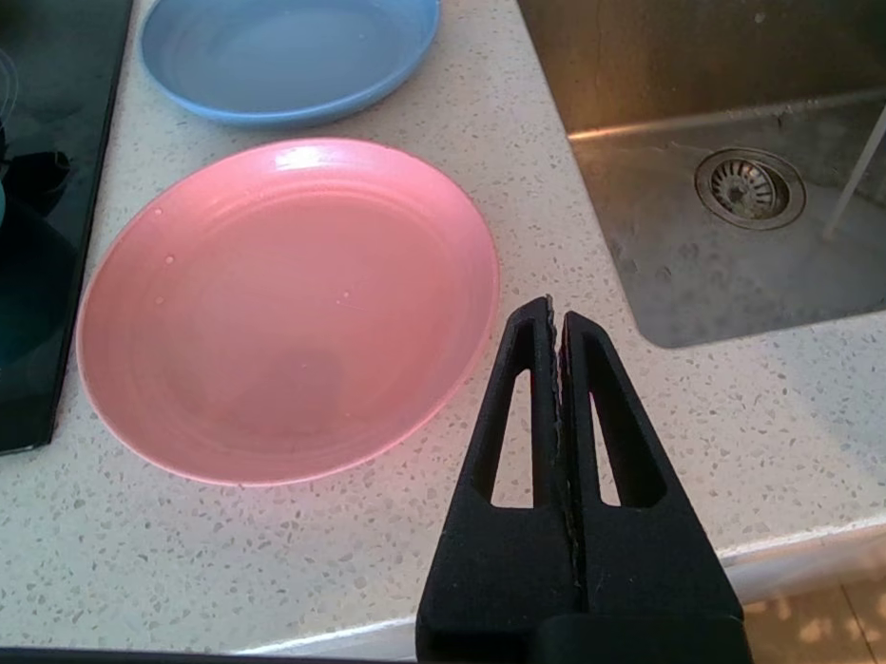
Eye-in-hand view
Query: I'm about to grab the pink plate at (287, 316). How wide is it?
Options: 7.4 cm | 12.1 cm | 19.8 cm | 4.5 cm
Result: 19.8 cm
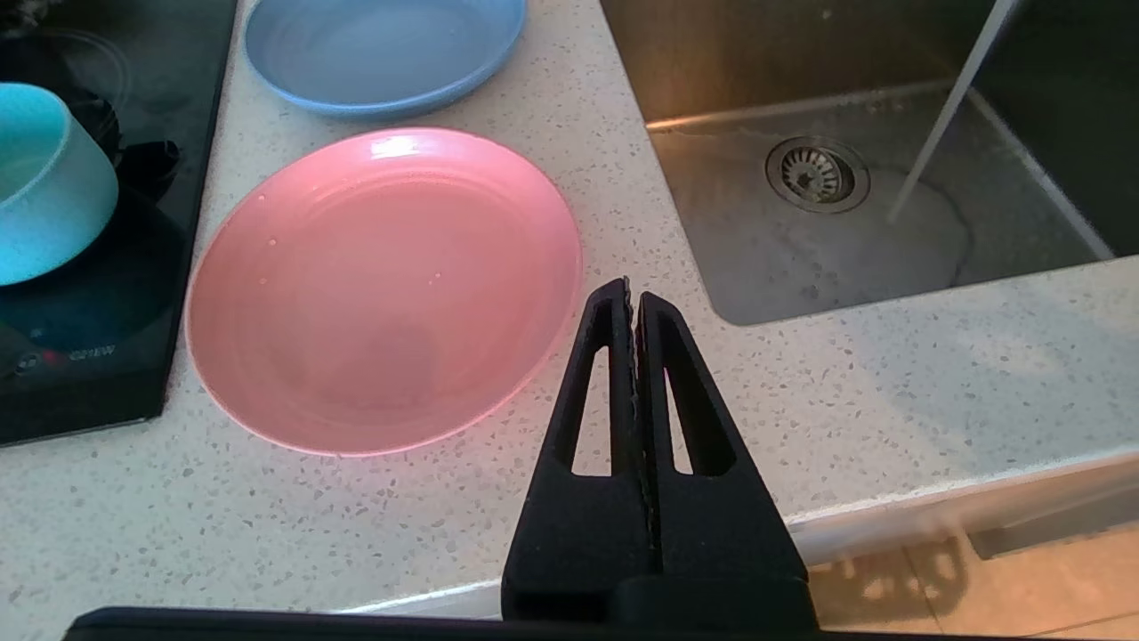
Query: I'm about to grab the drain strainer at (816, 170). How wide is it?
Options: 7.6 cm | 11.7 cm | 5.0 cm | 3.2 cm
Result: 11.7 cm
